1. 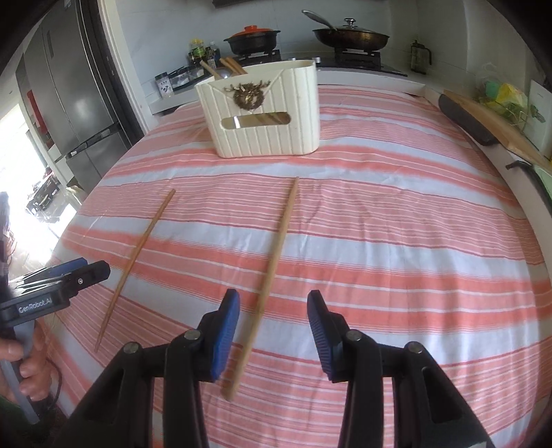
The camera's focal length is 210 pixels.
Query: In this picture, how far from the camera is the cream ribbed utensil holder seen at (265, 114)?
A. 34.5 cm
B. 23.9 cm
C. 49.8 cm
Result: B. 23.9 cm
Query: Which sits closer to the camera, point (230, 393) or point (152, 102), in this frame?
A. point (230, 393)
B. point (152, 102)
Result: A. point (230, 393)
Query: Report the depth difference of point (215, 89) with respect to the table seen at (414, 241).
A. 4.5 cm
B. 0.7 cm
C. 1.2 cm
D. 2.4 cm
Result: A. 4.5 cm
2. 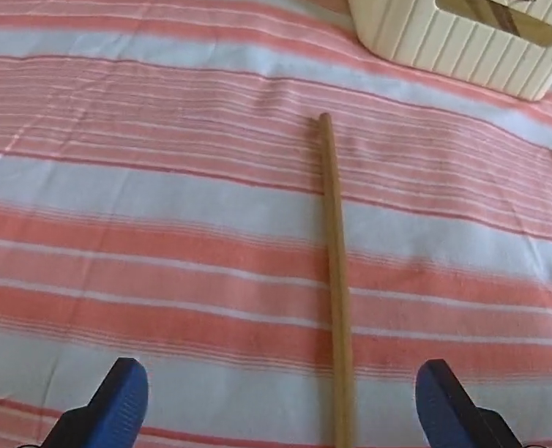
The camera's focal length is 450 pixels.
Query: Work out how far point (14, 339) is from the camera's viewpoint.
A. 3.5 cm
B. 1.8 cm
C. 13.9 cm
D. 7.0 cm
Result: C. 13.9 cm
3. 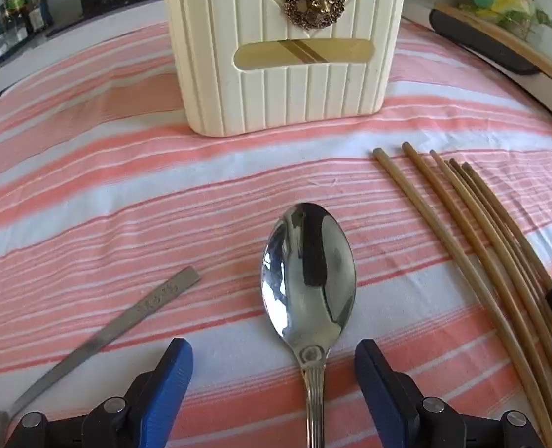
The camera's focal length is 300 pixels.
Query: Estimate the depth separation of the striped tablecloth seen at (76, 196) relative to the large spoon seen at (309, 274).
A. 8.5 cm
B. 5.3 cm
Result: B. 5.3 cm
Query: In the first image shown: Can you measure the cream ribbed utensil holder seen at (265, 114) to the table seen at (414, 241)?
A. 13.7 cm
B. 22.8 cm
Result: B. 22.8 cm
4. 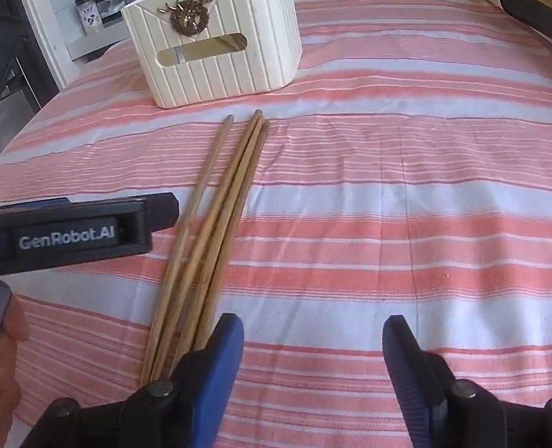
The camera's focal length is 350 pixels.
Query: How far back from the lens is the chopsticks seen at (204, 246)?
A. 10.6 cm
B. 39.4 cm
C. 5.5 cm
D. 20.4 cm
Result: D. 20.4 cm
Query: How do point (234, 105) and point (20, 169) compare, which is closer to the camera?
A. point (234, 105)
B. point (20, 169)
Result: A. point (234, 105)
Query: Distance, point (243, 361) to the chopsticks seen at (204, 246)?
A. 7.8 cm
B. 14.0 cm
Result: A. 7.8 cm
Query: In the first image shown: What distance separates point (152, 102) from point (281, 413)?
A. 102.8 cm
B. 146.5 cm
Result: A. 102.8 cm
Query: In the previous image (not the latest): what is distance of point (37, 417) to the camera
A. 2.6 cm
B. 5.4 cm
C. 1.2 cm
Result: B. 5.4 cm
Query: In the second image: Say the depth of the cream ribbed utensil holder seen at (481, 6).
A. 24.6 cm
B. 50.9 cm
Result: A. 24.6 cm
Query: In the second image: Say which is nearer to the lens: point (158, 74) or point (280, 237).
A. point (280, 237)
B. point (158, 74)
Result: A. point (280, 237)
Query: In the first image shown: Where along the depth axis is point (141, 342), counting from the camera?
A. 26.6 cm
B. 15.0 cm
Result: B. 15.0 cm
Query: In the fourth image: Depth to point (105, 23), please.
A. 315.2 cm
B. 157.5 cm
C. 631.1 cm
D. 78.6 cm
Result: D. 78.6 cm
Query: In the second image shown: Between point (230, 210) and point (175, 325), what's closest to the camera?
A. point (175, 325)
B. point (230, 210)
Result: A. point (175, 325)
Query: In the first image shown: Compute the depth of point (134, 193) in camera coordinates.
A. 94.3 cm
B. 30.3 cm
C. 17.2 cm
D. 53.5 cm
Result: B. 30.3 cm
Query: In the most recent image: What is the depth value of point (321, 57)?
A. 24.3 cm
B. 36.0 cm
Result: B. 36.0 cm
